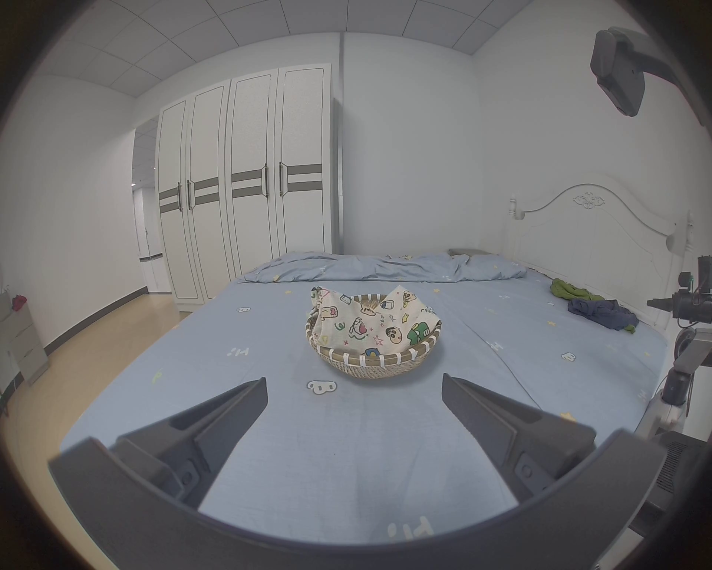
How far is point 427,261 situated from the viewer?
1017mm

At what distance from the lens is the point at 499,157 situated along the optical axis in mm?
1370

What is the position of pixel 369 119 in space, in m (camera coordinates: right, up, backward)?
(0.137, 1.575, -1.478)

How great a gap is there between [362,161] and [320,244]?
955 millimetres

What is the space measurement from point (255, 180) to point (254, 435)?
1.476 m

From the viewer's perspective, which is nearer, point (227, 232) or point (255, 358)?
point (255, 358)

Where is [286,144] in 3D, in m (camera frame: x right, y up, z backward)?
(-0.479, 0.974, -1.110)

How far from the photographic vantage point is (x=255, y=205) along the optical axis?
1233 mm

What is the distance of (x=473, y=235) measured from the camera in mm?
1905

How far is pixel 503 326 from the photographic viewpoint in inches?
19.01

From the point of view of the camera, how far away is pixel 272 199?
4.039 feet

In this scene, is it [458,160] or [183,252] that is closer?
[183,252]

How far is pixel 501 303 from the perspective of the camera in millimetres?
630

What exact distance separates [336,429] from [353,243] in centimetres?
175.9

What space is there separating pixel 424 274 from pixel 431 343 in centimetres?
64.7

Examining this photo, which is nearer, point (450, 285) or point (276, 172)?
point (450, 285)

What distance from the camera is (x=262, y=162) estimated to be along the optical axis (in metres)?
1.137

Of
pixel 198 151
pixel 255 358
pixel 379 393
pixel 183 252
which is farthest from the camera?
pixel 183 252

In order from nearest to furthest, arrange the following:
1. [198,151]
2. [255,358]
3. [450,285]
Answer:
[255,358], [450,285], [198,151]

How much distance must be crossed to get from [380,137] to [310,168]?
891mm

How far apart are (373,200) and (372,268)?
1105 mm

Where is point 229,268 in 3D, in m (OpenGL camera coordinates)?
(-1.010, 0.138, -1.370)

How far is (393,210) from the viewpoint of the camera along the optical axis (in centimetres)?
178.9
